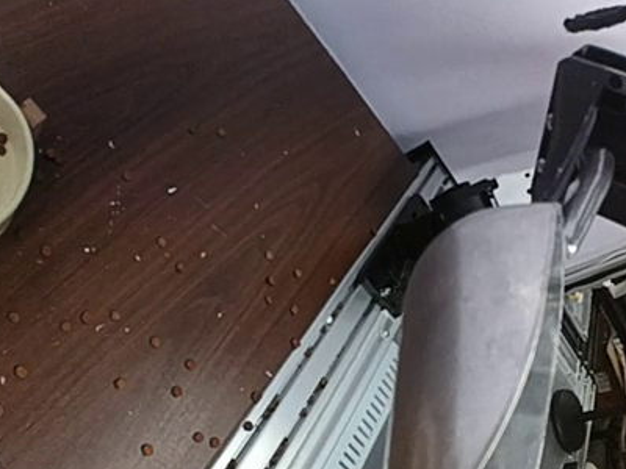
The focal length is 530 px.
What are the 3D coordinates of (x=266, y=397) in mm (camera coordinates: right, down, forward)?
(-42, 142, 445)

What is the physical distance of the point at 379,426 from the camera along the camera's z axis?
51.5 cm

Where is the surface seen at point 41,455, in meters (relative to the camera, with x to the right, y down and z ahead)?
(-0.187, 0.148, 0.306)

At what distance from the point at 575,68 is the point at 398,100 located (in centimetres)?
62.2

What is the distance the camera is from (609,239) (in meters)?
0.724

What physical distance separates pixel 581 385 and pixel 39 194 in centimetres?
92.6

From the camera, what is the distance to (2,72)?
1.256ft

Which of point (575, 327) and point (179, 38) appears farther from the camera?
point (575, 327)

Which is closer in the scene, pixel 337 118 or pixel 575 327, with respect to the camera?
pixel 337 118

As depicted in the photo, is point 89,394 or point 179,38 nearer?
point 89,394

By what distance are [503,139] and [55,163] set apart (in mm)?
609

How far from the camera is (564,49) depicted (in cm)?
62.9

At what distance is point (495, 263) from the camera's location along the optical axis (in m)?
0.105

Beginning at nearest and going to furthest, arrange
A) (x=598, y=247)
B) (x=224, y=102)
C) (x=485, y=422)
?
1. (x=485, y=422)
2. (x=224, y=102)
3. (x=598, y=247)

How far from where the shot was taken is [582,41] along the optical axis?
0.611 meters

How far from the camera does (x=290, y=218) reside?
0.550m

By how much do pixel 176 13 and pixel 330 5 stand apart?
0.934 ft

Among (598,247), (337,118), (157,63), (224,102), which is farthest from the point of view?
(598,247)

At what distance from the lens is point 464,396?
0.088 m

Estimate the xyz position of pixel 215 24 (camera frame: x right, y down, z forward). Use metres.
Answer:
(-0.120, -0.246, 0.584)

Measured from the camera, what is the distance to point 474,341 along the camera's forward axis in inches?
3.73

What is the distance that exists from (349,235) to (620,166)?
0.425 metres

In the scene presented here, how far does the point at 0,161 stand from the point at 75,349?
145 millimetres
